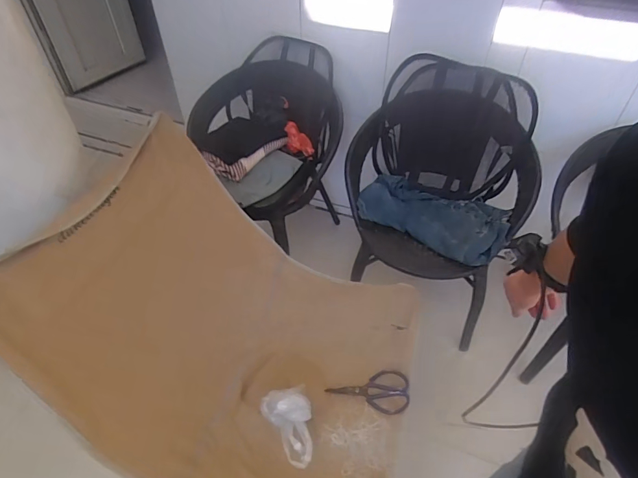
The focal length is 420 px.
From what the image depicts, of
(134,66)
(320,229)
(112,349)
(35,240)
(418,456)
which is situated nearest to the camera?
(35,240)

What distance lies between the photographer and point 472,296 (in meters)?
1.206

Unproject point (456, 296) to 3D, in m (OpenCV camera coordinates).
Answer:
(0.393, 0.166, 1.188)

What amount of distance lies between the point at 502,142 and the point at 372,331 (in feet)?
2.504

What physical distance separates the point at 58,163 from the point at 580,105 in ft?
4.696

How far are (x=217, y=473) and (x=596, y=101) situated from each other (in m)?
1.465

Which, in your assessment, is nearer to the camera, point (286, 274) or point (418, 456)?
point (418, 456)

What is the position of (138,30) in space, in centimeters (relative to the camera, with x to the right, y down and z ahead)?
(-91.3, -105.4, 209.8)

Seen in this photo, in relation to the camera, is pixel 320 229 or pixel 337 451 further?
pixel 320 229

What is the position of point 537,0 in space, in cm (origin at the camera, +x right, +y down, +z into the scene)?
(58.1, -63.5, 111.0)

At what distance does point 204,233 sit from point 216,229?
0.030 metres

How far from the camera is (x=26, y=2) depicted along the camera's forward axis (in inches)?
73.29

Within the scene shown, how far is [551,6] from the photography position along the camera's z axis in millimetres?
1110

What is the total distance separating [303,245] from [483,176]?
2.459ft

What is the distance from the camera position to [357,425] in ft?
3.035

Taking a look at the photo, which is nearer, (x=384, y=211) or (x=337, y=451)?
(x=337, y=451)

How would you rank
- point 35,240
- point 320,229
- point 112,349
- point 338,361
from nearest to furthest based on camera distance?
1. point 35,240
2. point 112,349
3. point 338,361
4. point 320,229

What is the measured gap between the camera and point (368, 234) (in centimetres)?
126.4

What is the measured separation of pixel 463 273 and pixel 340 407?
1.644 feet

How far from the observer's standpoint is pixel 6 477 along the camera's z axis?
3.671 feet

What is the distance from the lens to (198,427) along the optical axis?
84.1cm

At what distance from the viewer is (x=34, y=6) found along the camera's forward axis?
1.887m

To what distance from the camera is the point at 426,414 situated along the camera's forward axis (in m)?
0.923
